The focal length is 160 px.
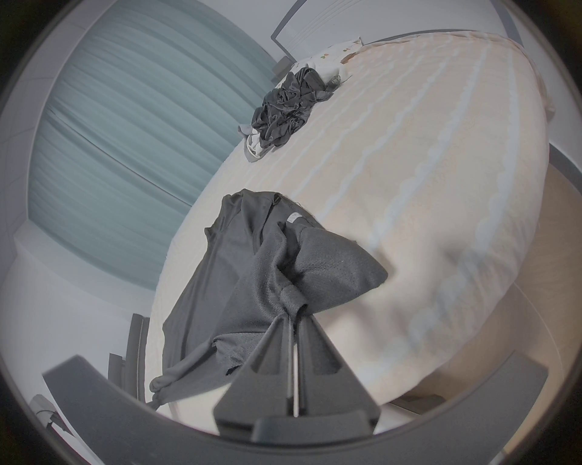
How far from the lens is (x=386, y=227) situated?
5.06 inches

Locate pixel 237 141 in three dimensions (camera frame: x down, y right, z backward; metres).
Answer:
(-0.903, -0.533, -1.386)

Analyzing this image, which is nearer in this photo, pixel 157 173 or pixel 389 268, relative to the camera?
pixel 389 268

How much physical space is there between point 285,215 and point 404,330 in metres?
0.193

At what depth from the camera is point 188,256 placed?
21.80 inches

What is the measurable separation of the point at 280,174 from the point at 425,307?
320 mm

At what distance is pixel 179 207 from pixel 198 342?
168.9cm

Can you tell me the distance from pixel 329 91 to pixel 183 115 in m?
1.421

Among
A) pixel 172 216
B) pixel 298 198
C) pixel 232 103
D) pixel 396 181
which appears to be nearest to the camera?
pixel 396 181

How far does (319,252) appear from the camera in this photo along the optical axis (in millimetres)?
138

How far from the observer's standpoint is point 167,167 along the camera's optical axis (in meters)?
1.227

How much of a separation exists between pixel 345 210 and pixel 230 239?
246 mm

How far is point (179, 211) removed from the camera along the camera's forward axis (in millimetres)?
1507

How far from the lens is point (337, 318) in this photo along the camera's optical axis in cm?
12.0

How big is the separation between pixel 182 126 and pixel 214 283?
1.587 m

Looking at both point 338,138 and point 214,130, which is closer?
point 338,138

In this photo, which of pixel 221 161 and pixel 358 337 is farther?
pixel 221 161

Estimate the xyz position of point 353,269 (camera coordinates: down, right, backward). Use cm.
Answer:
(2.9, 4.9, -11.6)

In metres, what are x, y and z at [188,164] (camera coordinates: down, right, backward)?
(-0.669, -1.010, -1.313)

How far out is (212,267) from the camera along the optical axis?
1.099ft

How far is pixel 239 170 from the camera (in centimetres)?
59.0

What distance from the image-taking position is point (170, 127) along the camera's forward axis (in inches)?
41.25

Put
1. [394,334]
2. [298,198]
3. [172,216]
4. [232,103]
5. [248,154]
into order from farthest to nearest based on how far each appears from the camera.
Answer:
[172,216] > [232,103] > [248,154] > [298,198] > [394,334]
